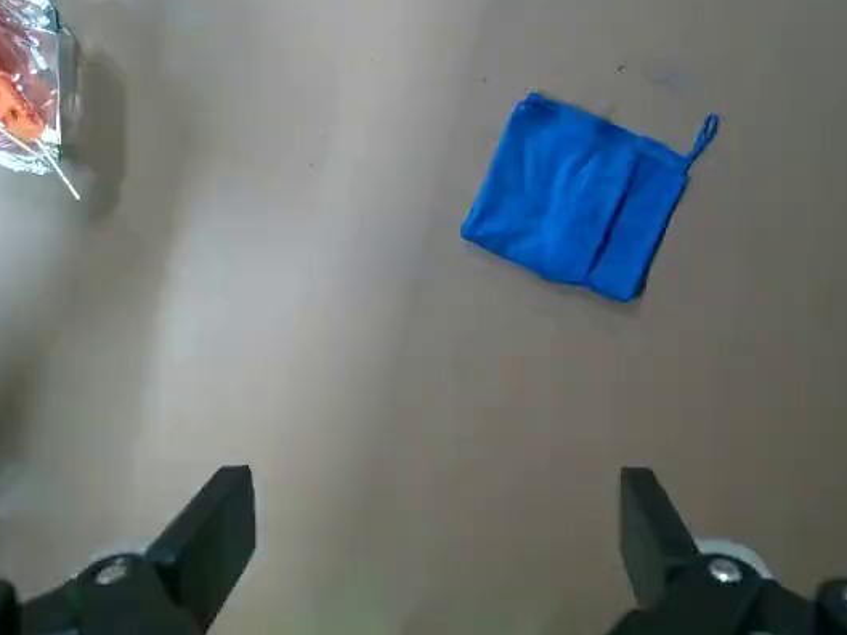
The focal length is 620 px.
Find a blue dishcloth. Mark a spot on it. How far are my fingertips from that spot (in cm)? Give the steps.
Where the fingertips would meet: at (441, 473), depth ≈ 15.6 cm
Blue dishcloth: at (575, 204), depth ≈ 56.3 cm
Ahead = object depth - fingertip depth = 56.3 - 15.6 = 40.7 cm
Right of the fingertips ≈ 9.9 cm
Down from the fingertips ≈ -10.1 cm
Total distance = √(ahead² + right² + down²) = √(40.7² + 9.9² + (-10.1)²) = 43.1 cm
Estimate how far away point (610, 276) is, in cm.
57.3
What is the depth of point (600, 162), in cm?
55.8
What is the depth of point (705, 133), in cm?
56.0
